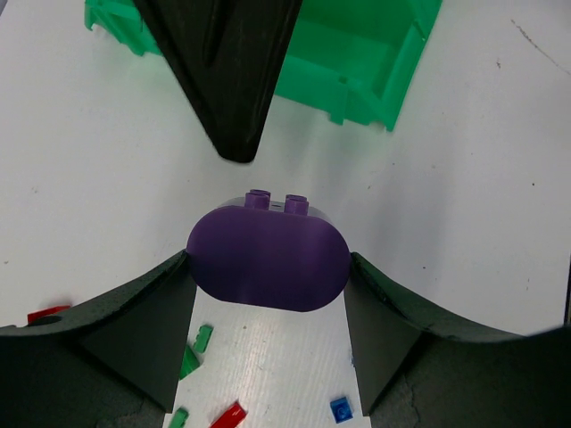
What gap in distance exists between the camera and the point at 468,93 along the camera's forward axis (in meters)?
0.365

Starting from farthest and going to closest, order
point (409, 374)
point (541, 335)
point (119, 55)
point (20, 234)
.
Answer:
point (119, 55) > point (20, 234) > point (409, 374) > point (541, 335)

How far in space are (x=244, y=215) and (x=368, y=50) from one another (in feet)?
1.086

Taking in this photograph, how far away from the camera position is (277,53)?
0.360ft

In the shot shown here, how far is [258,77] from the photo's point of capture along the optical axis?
11.1 cm

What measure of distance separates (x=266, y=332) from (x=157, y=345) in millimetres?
244

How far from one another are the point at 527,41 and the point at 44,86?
55.1 centimetres

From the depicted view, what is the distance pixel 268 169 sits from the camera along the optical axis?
0.366 metres

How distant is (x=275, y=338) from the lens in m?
0.331

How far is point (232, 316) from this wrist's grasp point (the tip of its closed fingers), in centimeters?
21.0

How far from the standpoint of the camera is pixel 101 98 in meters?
0.402

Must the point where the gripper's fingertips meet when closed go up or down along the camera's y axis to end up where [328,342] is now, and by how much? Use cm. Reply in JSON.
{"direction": "down", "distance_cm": 10.1}

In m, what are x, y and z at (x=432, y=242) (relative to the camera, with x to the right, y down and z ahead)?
(0.143, 0.025, 0.337)

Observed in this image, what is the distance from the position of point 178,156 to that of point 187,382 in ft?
0.751

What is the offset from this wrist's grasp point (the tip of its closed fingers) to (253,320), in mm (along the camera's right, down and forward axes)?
(-23, 83, 187)

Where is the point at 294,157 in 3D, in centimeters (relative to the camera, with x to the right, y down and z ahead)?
(1.1, -6.2, 36.7)

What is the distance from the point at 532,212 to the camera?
0.334 metres

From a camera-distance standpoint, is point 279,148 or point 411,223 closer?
point 411,223

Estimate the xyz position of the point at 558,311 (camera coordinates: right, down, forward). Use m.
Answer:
(0.250, 0.087, 0.314)

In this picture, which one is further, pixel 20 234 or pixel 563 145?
pixel 20 234

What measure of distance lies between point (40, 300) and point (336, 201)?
323 millimetres

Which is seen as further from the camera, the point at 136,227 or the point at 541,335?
the point at 136,227

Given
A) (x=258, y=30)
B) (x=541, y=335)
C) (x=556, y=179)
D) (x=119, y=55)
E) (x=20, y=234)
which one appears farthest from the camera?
(x=119, y=55)

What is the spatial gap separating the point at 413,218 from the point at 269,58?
273 millimetres

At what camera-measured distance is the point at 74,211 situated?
1.233ft

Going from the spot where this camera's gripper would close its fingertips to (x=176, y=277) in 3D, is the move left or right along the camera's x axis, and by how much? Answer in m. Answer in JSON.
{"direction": "left", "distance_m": 0.030}

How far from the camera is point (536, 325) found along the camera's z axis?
1.028 ft
